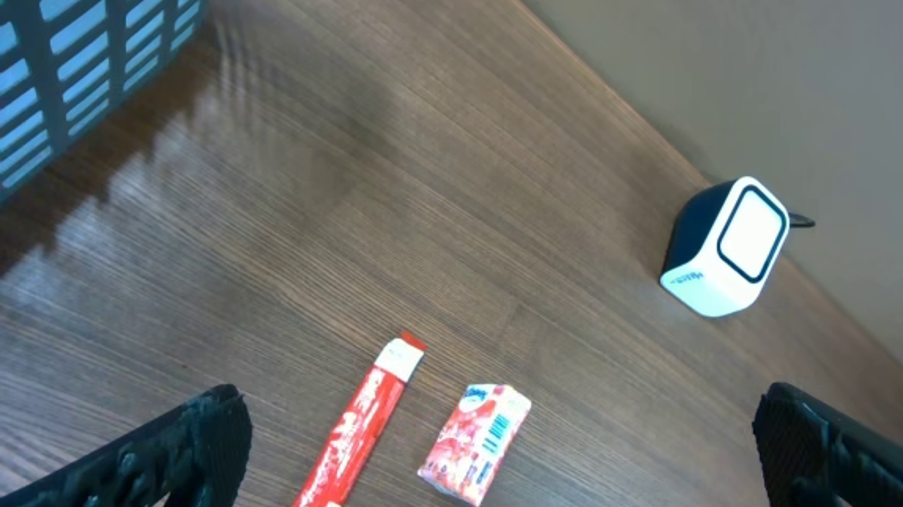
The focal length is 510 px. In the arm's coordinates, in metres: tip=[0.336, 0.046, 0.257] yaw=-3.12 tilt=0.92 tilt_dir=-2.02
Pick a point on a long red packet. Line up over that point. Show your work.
Long red packet: pixel (355, 433)
Going straight down, the gripper lands at: (278, 404)
Error right in the picture: about 0.049 m
Error up in the picture: about -0.017 m
Picture right, in the arm's axes = (cos(yaw), sin(yaw)) = (cos(-3.12), sin(-3.12)) = (-1.000, -0.022)
Picture up, in the arm's axes = (-sin(yaw), cos(yaw)) = (0.022, -1.000)
Move = error right * picture right + error up * picture up = 0.049 * (-1.000, -0.022) + (-0.017) * (0.022, -1.000) = (-0.049, 0.016) m
Goal = tip + move = (0.336, 0.046) + (-0.049, 0.016) = (0.287, 0.062) m
Length of the move = sqrt((-0.049)^2 + 0.016^2) = 0.052 m
Lined up before moving (within 0.02 m)? 0.052 >= 0.02, so no
